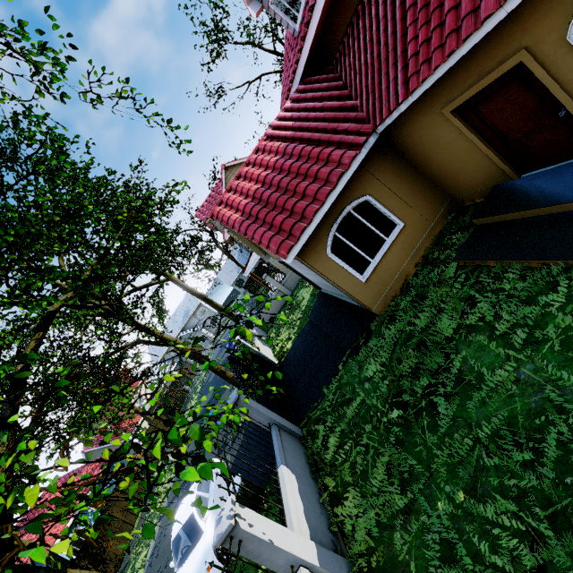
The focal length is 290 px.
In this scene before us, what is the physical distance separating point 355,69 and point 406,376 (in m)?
7.98

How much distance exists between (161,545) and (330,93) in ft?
65.2

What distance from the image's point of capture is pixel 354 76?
782 cm

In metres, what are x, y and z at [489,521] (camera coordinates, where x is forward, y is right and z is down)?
(3.66, 2.59, 3.00)

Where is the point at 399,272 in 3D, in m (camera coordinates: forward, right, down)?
(8.15, 3.22, -0.39)

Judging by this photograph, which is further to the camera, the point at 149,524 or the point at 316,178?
the point at 316,178

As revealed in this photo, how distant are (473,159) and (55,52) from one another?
8976 millimetres

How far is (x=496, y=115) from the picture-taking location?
5344 mm

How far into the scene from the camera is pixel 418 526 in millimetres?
4047

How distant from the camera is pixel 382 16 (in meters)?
6.17

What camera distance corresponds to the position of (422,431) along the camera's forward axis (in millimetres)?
5152

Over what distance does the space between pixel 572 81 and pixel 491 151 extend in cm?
182

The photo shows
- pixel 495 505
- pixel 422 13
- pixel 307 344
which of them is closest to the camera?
pixel 495 505

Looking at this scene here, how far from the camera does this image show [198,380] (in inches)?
1503

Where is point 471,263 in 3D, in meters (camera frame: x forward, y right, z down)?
(6.36, 4.10, -0.51)

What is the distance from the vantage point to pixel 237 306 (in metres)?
2.94

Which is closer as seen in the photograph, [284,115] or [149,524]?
[149,524]

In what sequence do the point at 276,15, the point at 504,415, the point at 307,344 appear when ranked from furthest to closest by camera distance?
the point at 307,344 → the point at 276,15 → the point at 504,415

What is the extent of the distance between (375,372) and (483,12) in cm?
664

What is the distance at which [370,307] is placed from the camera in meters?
8.11

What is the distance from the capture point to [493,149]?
5.93 m

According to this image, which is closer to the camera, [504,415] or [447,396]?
[504,415]

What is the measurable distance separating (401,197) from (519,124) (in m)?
2.98
